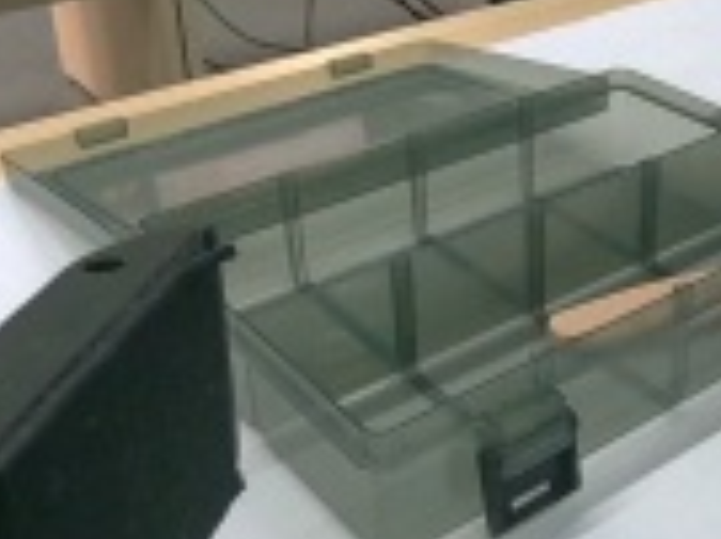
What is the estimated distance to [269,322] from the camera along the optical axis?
1.004 feet

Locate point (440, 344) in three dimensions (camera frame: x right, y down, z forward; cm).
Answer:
(2.5, 2.2, 34.6)

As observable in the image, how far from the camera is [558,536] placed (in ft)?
0.925

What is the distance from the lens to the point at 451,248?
13.09 inches

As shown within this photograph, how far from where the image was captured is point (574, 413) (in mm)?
278

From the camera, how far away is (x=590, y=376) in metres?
0.287

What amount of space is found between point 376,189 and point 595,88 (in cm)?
10.0

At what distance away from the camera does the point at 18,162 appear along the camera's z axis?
1.509ft

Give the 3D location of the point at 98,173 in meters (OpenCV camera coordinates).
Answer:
(-0.095, -0.036, 0.456)

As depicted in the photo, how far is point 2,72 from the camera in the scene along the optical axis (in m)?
2.256

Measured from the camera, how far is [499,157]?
41.6cm

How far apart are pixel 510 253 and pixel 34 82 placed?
1987 millimetres

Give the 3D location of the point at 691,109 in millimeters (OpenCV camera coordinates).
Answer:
(119, -58, 404)

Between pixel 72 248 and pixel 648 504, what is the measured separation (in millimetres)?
227

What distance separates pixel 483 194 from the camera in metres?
0.417

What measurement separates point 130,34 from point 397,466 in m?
1.146
